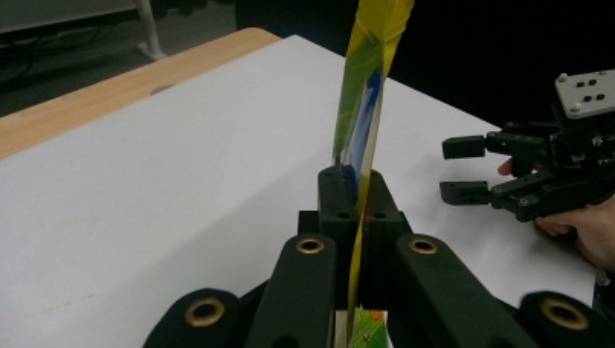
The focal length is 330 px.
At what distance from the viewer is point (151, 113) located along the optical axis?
0.383 metres

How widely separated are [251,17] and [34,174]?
3.801 feet

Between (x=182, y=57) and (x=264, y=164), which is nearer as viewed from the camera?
(x=264, y=164)

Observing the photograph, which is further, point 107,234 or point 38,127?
point 38,127

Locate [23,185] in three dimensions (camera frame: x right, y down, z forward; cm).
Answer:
(-25.4, 1.0, 29.8)

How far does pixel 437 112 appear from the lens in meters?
0.445

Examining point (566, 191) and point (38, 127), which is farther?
point (38, 127)

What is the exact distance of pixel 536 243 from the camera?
31.4 centimetres

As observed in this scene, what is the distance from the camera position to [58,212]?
28.3cm

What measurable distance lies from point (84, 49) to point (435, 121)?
5.927 ft

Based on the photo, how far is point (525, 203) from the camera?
0.250 metres

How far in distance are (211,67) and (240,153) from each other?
8.18 inches

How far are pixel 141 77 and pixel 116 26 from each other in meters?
1.699

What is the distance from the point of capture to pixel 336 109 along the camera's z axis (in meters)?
0.428

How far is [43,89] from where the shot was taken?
1.387 m

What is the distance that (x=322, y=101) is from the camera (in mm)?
436

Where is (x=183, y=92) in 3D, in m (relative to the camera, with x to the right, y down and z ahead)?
(-0.156, -0.103, 0.419)
